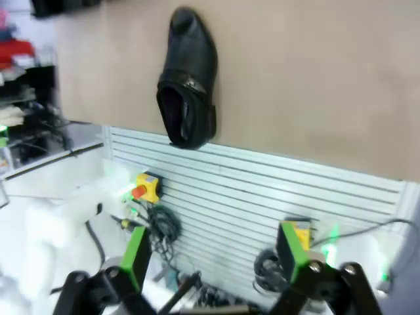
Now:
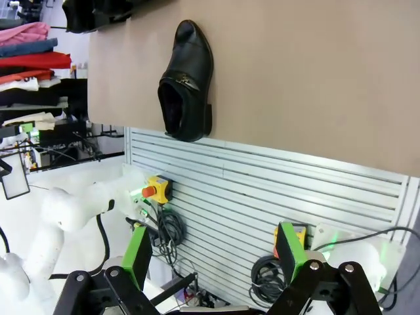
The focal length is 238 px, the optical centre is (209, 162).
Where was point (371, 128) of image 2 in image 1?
[388, 139]
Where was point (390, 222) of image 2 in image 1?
[390, 215]
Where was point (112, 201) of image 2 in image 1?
[100, 204]
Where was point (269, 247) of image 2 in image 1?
[271, 240]
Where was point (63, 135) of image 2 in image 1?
[32, 126]
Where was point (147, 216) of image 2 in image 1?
[138, 215]
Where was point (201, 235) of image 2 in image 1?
[197, 230]
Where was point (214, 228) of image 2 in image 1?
[211, 223]
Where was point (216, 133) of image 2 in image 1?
[221, 137]
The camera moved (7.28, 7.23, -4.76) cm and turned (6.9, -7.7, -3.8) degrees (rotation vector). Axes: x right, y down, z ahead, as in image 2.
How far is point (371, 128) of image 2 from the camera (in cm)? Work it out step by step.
In image 1: (388, 139)
Lens distortion: too large to triangulate
Depth by eye ≈ 31.5 cm
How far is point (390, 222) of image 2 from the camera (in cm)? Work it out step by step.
In image 1: (390, 215)
Lens distortion: too large to triangulate
Depth by eye ≈ 41.6 cm
